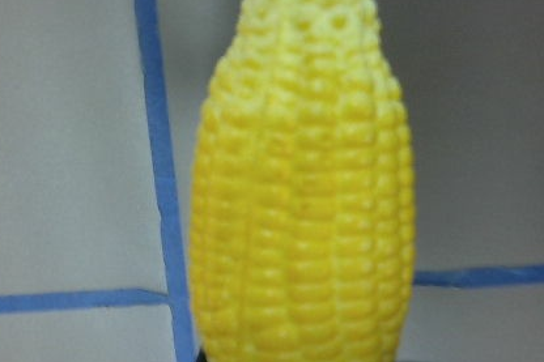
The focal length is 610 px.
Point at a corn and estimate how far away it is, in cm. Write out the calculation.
Position in the image: (302, 248)
Endpoints: (195, 162), (411, 162)
Size in the image = 411 - 195 = 216 px
Real size ~ 4.3 cm
Depth = focal length * real size / size in the image = 610 * 4.3 / 216 = 12.1 cm
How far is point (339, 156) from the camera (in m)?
0.113
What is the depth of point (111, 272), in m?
0.279
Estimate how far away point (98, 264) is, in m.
0.278
